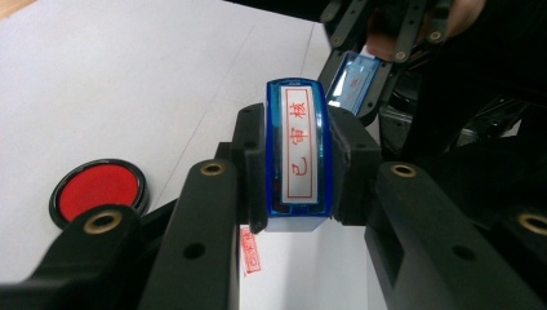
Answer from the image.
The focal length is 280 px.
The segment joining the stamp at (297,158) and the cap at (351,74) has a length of 3.9in.
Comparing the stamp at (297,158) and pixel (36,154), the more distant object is pixel (36,154).
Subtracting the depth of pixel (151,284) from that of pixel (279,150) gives 2.0in.
